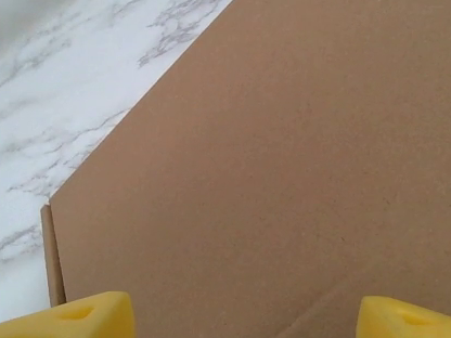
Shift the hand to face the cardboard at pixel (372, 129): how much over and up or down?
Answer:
4 centimeters right and 2 centimeters up.
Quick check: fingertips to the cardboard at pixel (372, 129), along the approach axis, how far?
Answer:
7 centimeters from the fingertips.
